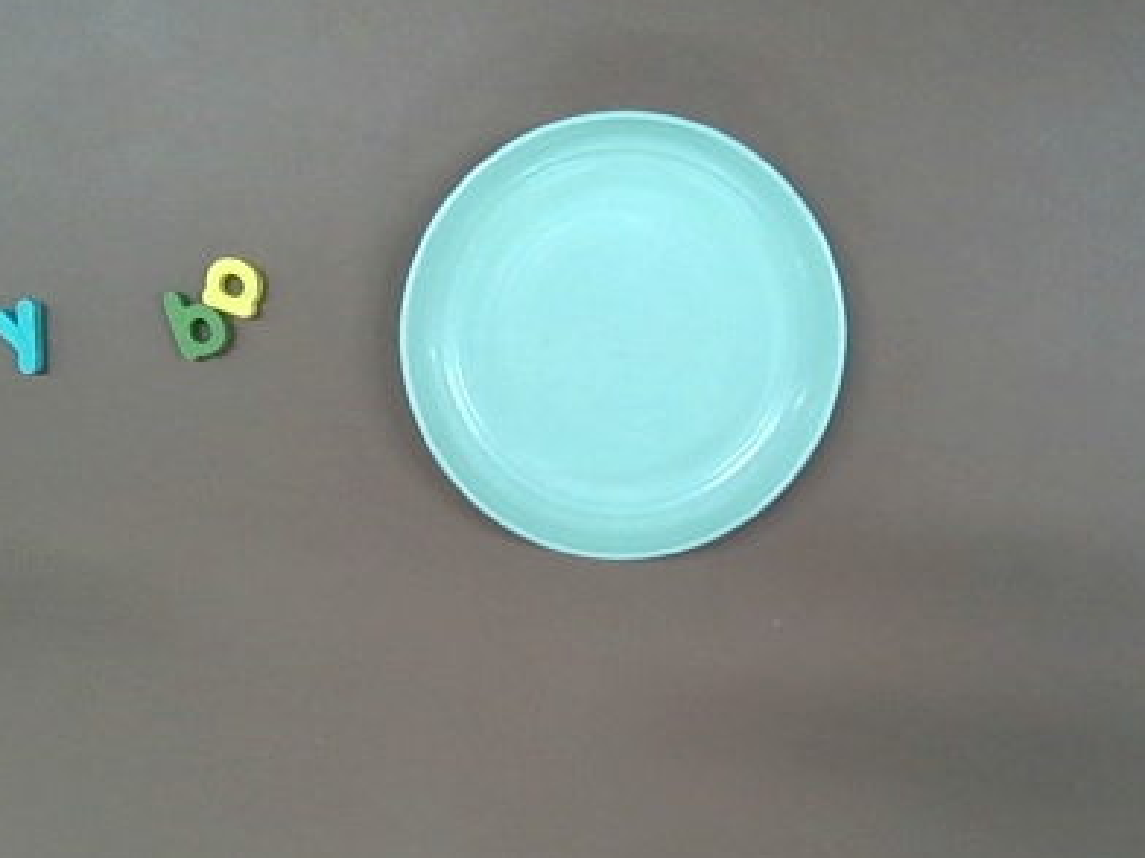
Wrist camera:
the green plate at (620, 293) how wide

Looks like 19.8 cm.

Report the depth value at the green plate at (620, 293).

Depth: 51.3 cm.

